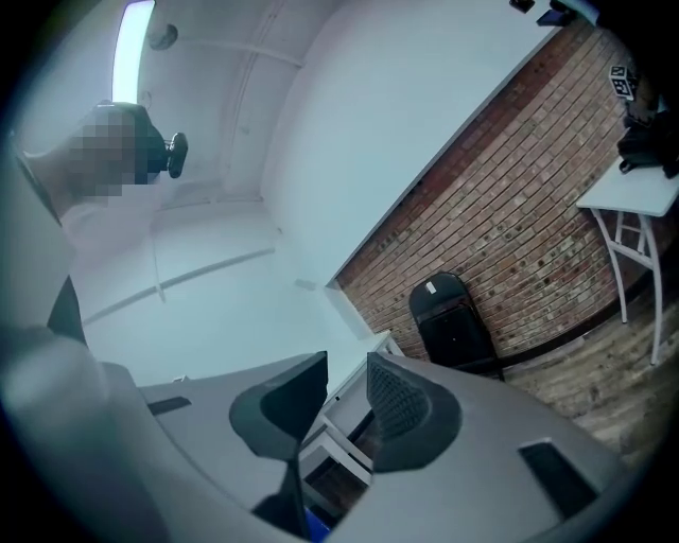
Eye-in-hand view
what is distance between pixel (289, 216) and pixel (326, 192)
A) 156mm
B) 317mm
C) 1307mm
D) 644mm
D
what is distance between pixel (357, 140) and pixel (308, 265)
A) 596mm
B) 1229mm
B
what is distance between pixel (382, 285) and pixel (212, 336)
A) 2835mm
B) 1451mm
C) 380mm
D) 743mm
B
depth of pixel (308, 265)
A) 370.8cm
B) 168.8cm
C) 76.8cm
B
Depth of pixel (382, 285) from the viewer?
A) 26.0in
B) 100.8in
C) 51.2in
C
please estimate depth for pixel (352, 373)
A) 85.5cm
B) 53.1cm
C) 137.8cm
A
